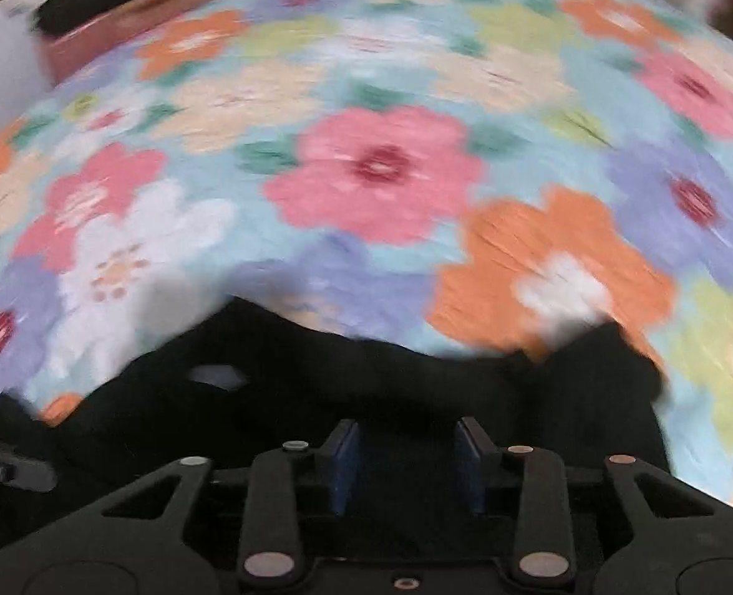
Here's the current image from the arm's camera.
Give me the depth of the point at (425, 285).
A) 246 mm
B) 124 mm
A
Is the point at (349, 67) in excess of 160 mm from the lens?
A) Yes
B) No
A
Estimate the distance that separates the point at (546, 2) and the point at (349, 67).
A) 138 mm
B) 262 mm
B
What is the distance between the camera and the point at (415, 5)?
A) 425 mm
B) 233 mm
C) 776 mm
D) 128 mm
A
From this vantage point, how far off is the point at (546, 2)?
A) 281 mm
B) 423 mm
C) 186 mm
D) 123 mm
B
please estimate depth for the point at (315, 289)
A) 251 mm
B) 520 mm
A
